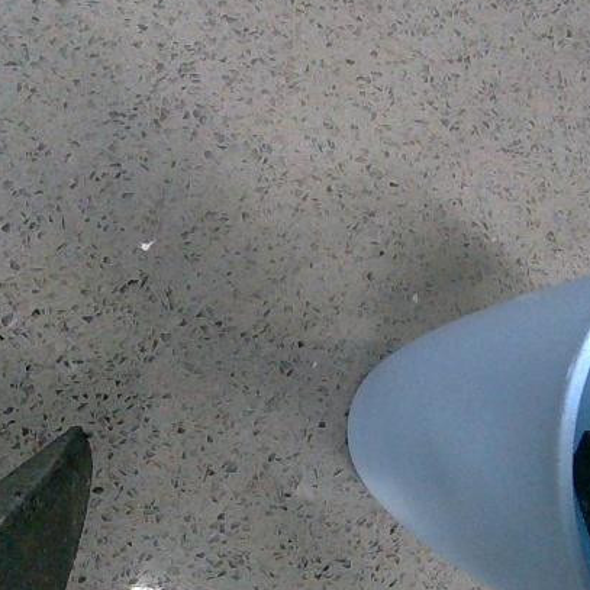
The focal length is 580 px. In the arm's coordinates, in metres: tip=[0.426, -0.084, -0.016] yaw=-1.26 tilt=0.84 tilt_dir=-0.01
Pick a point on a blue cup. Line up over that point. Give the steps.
Blue cup: at (487, 447)
Spot straight below the gripper: (211, 480)
Gap right in the image ~ 0.027 m
Gap up in the image ~ 0.005 m
Image right, in the arm's axes = (cos(yaw), sin(yaw)) = (cos(-1.26), sin(-1.26)) = (0.306, -0.952)
Image up, in the arm's axes = (-sin(yaw), cos(yaw)) = (0.952, 0.306)
Move = gap right * image right + gap up * image up = 0.027 * (0.306, -0.952) + 0.005 * (0.952, 0.306) = (0.013, -0.024) m
New position = tip + move = (0.426, -0.084) + (0.013, -0.024) = (0.439, -0.108) m
Distance to move = sqrt(0.013**2 + (-0.024)**2) = 0.027 m
Lined up before the move (within 0.02 m)? 0.027 >= 0.02, so no
